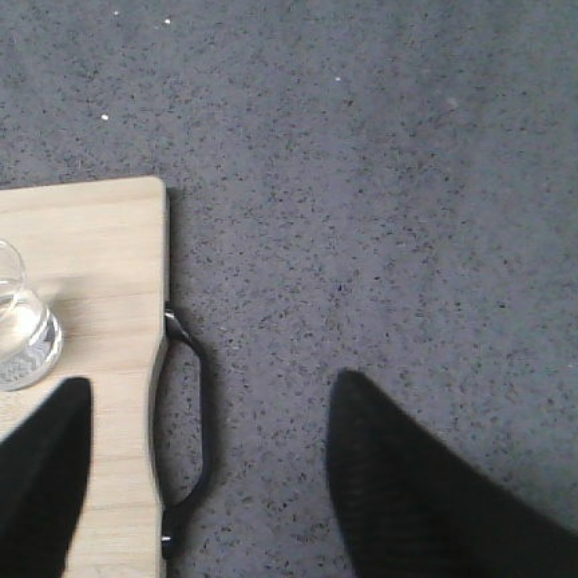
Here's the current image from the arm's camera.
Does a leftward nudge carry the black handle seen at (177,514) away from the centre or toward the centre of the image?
away from the centre
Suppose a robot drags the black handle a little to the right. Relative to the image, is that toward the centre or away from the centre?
toward the centre
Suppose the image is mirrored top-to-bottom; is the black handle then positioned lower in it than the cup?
no
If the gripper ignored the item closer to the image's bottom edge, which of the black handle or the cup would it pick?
the cup
